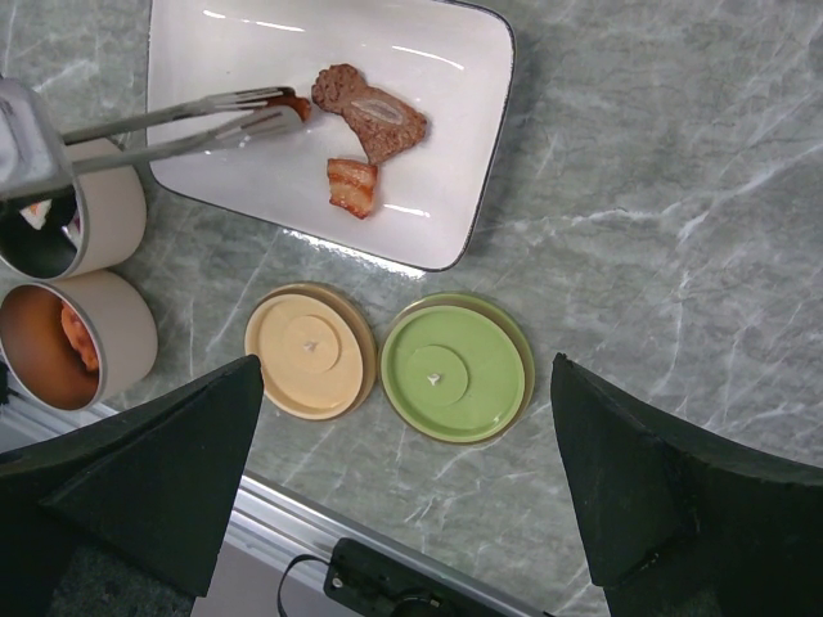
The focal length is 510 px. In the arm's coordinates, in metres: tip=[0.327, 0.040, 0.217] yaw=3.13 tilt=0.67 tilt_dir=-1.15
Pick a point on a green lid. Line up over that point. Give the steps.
Green lid: pixel (450, 365)
Going straight down, the gripper lands at: (514, 251)
Error right in the image ≈ -0.040 m
Error up in the image ≈ -0.082 m
Image right, in the arm's axes = (cos(yaw), sin(yaw)) = (cos(3.13), sin(3.13)) = (-1.000, 0.012)
Image up, in the arm's axes = (-sin(yaw), cos(yaw)) = (-0.012, -1.000)
Move = error right * image right + error up * image up = -0.040 * (-1.000, 0.012) + (-0.082) * (-0.012, -1.000) = (0.041, 0.082) m
New position = tip + move = (0.327, 0.040) + (0.041, 0.082) = (0.368, 0.122) m
Distance to move = sqrt(0.041^2 + 0.082^2) = 0.092 m
Already lined up (within 0.02 m)? 0.092 >= 0.02, so no
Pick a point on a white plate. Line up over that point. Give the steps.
White plate: pixel (439, 54)
Going straight down, the gripper lands at: (514, 251)
Error right in the image ≈ -0.047 m
Error up in the image ≈ 0.120 m
Image right, in the arm's axes = (cos(yaw), sin(yaw)) = (cos(3.13), sin(3.13)) = (-1.000, 0.012)
Image up, in the arm's axes = (-sin(yaw), cos(yaw)) = (-0.012, -1.000)
Move = error right * image right + error up * image up = -0.047 * (-1.000, 0.012) + 0.120 * (-0.012, -1.000) = (0.046, -0.121) m
New position = tip + move = (0.327, 0.040) + (0.046, -0.121) = (0.373, -0.081) m
Distance to move = sqrt(0.046^2 + (-0.121)^2) = 0.129 m
Already lined up (within 0.02 m)? 0.129 >= 0.02, so no
